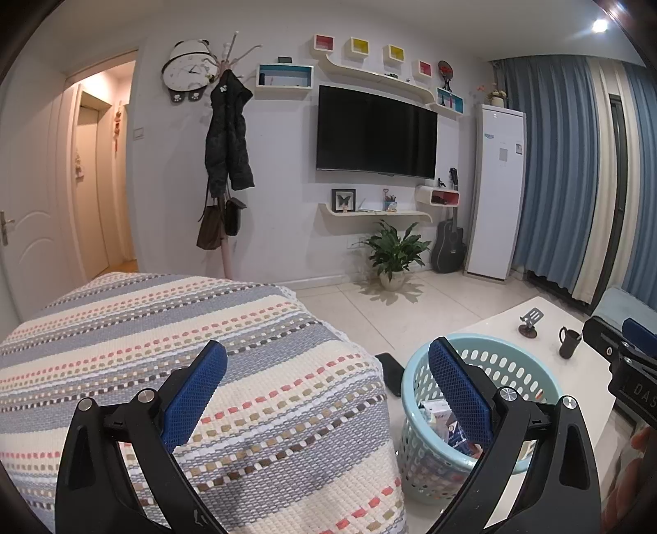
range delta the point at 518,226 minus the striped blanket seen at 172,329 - 1.68 metres
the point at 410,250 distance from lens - 1.82 metres
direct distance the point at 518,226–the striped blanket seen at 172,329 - 2.71 metres
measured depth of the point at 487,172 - 1.90 metres
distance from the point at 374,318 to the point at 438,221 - 1.26 metres
